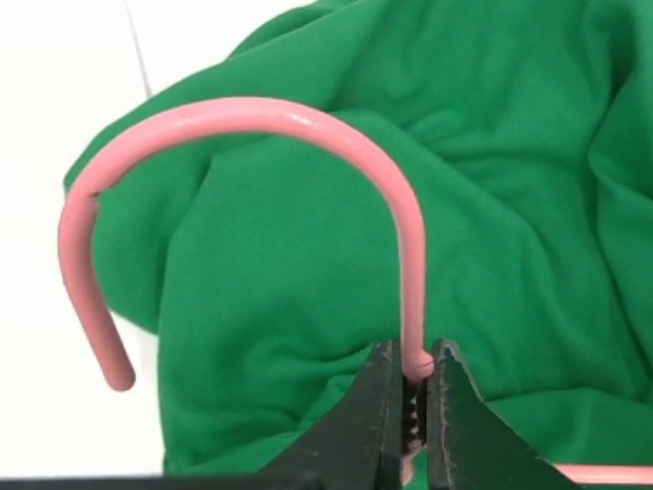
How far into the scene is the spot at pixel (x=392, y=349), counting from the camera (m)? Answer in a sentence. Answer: The spot at pixel (x=392, y=349) appears at a camera distance of 0.136 m.
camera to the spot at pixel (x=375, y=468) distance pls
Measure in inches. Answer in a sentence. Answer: The spot at pixel (x=375, y=468) sits 3.1 in from the camera.
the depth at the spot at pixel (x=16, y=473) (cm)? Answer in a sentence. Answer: The spot at pixel (x=16, y=473) is at a depth of 26.6 cm.
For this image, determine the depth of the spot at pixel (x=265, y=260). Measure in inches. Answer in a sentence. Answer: The spot at pixel (x=265, y=260) sits 9.8 in from the camera.
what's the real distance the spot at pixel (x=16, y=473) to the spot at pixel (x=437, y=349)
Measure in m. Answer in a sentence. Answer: As the crow flies, the spot at pixel (x=16, y=473) to the spot at pixel (x=437, y=349) is 0.200 m.
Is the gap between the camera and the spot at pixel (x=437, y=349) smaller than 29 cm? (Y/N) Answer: Y.
